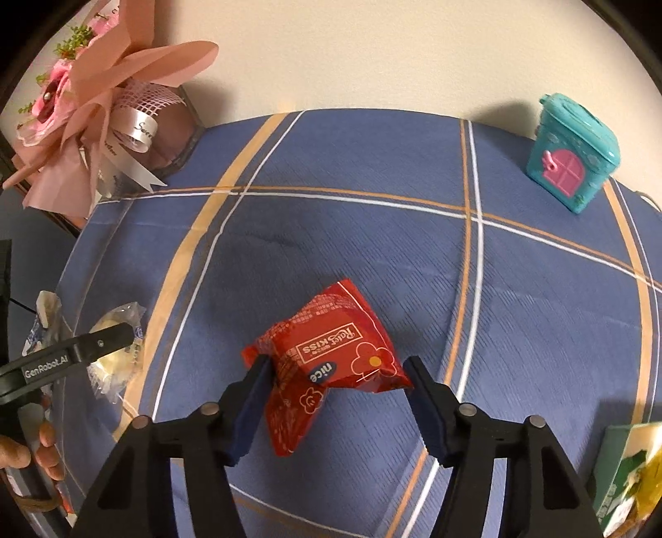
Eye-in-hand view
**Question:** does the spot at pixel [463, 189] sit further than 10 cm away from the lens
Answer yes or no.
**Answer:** yes

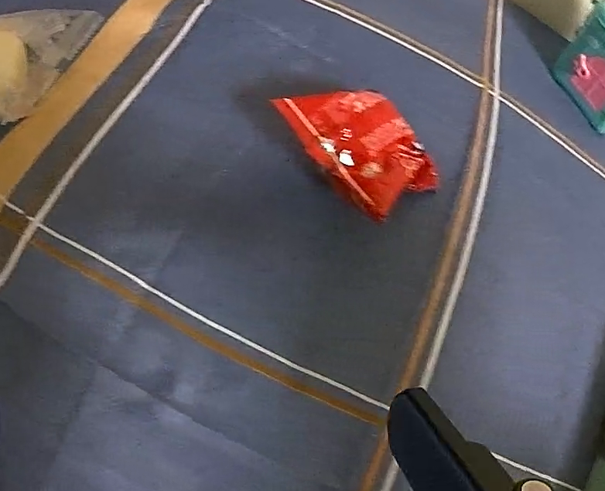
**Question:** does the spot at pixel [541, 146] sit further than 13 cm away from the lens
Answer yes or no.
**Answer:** yes

